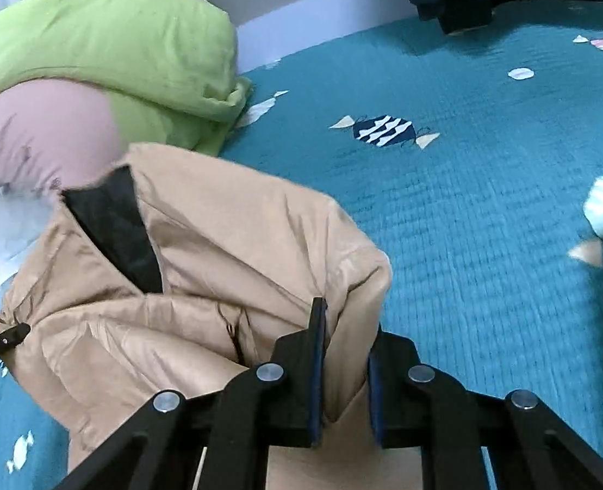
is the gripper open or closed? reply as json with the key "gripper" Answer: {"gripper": "closed"}
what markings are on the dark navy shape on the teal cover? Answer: white slanted stripes
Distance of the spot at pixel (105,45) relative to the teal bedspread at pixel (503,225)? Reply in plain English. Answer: About 60.5 centimetres.
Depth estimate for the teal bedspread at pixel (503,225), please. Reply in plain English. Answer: Its depth is about 29.9 centimetres.
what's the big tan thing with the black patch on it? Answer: a piece of clothing
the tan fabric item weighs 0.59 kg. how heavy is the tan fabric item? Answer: 0.59 kg
